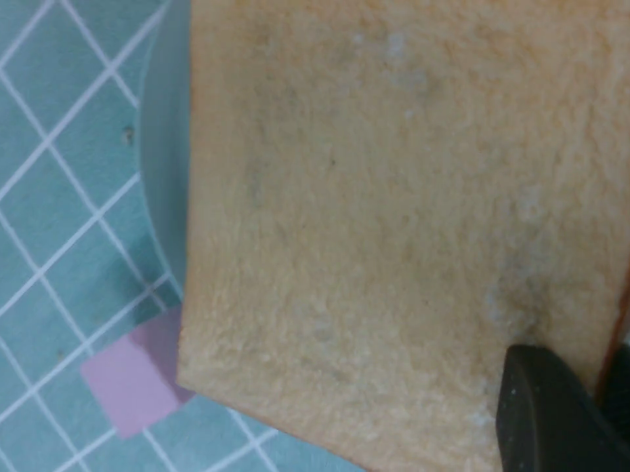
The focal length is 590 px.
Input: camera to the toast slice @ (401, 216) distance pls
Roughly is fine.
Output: I'd say 0.13 m.
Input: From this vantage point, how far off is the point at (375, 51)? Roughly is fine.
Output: Around 0.12 m.
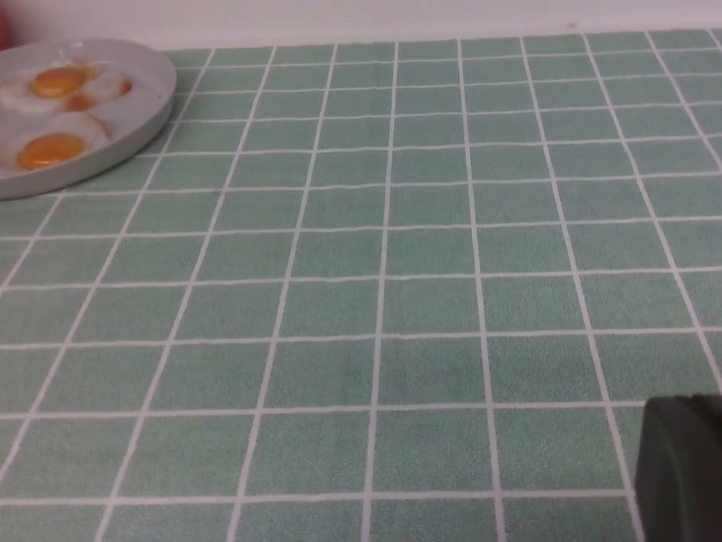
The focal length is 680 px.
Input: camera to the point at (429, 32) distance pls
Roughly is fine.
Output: I'd say 0.53 m.
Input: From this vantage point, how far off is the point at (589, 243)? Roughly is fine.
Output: Around 0.34 m.
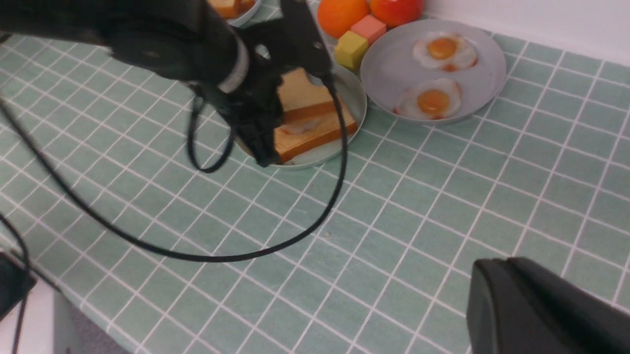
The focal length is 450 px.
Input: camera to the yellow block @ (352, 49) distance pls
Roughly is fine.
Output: I'd say 0.61 m.
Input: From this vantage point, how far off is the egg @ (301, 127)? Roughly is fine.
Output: Around 0.56 m.
